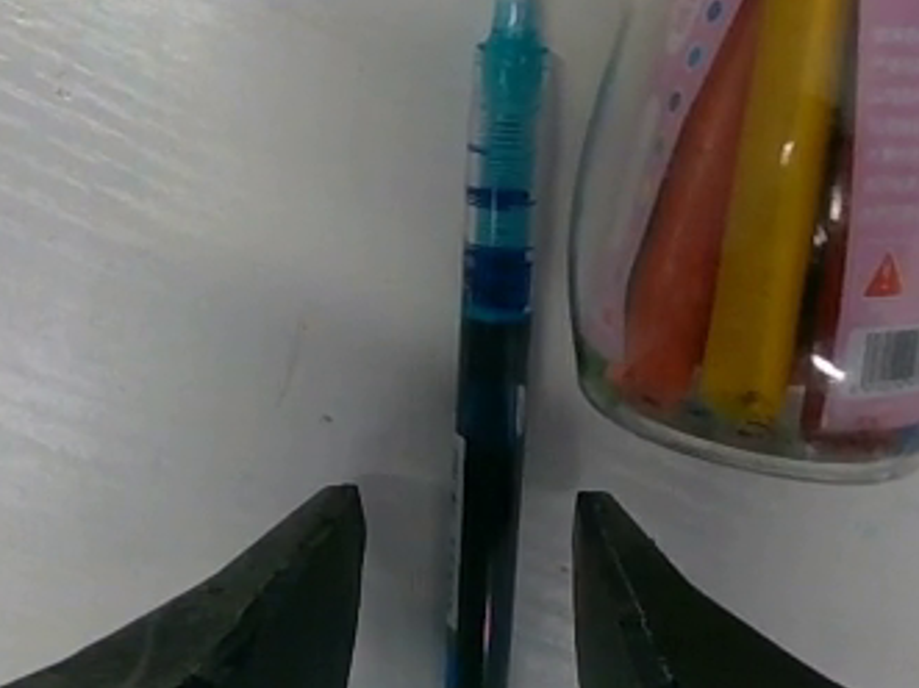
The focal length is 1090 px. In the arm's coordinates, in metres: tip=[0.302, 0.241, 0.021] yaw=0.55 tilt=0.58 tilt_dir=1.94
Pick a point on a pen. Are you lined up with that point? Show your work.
Pen: pixel (515, 59)
Where the gripper would land: (461, 517)
Error right in the picture ≈ 0.007 m
Error up in the picture ≈ 0.060 m
Picture right, in the arm's axes = (cos(yaw), sin(yaw)) = (cos(0.55), sin(0.55)) = (0.853, 0.523)
Picture up, in the arm's axes = (-sin(yaw), cos(yaw)) = (-0.523, 0.853)
Move = error right * picture right + error up * picture up = 0.007 * (0.853, 0.523) + 0.060 * (-0.523, 0.853) = (-0.025, 0.055) m
Target = tip + move = (0.302, 0.241) + (-0.025, 0.055) = (0.277, 0.296) m
Length of the move = sqrt((-0.025)^2 + 0.055^2) = 0.060 m
Lined up (within 0.02 m)? 0.060 >= 0.02, so no
